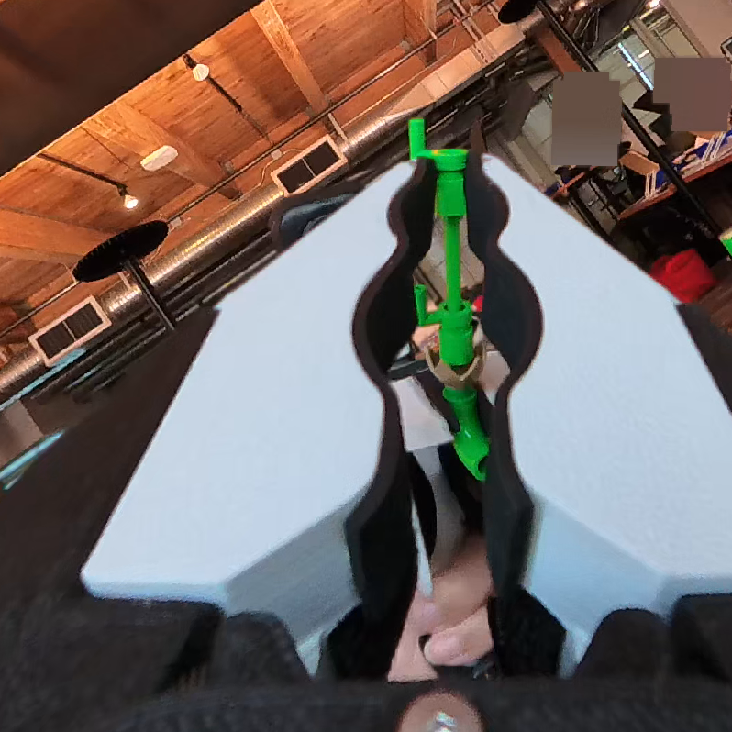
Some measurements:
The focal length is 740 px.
pixel (540,350) camera depth:
87 mm
pixel (509,507) to pixel (203,16) straight line:
3251 mm
pixel (501,620) ↔ pixel (138,487) distance:
199 mm
camera range to pixel (650,493):
72 mm
depth reading for pixel (509,507):
75 mm
farther of pixel (623,502) and pixel (501,620):
pixel (501,620)
pixel (138,487) vs pixel (203,16) nearer:
pixel (138,487)
